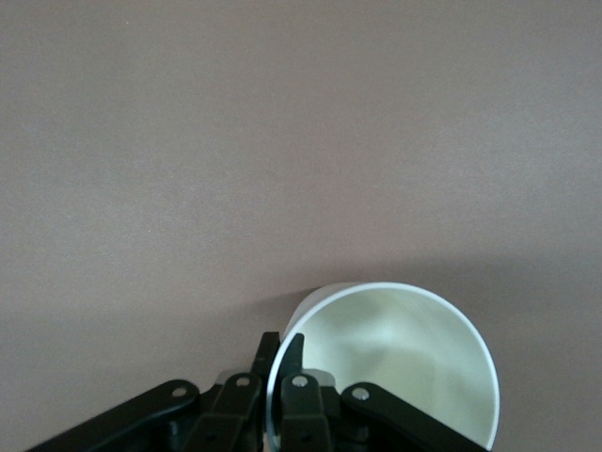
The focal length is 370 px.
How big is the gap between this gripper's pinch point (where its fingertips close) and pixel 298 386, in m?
0.049

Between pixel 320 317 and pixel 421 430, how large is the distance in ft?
0.345

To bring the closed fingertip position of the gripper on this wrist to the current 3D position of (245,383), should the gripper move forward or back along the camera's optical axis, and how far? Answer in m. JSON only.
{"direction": "back", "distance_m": 0.045}

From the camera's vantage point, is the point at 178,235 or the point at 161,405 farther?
the point at 178,235

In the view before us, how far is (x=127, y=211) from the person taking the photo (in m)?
0.202

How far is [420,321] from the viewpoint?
18.1 cm

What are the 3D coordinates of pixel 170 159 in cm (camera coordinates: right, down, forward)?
(-7.5, -3.9, 20.4)

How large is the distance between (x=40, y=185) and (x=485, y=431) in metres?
0.247

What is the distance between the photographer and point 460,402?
153 millimetres

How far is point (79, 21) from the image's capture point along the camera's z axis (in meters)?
0.206

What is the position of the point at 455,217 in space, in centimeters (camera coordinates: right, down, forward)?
(8.6, -0.7, 20.6)

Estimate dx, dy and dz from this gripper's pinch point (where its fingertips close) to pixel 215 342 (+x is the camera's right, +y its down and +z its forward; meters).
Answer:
(-0.038, -0.001, 0.035)

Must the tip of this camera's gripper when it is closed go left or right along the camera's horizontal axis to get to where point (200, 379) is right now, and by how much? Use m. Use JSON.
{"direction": "left", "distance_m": 0.046}

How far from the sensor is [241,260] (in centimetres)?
20.2

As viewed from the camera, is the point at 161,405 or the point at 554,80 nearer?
the point at 161,405

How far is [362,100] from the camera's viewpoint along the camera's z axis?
0.207m

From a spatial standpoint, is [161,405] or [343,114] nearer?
[161,405]

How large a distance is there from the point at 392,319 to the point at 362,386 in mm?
87

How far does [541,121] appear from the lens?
0.209 m

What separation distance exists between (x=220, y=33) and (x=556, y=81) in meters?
0.197

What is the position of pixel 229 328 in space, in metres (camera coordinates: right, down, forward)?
(-0.041, 0.054, 0.200)

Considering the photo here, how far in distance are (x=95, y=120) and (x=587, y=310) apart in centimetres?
29.8

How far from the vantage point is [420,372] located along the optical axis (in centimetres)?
18.0

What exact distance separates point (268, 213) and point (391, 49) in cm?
11.8

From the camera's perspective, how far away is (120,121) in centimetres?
20.4
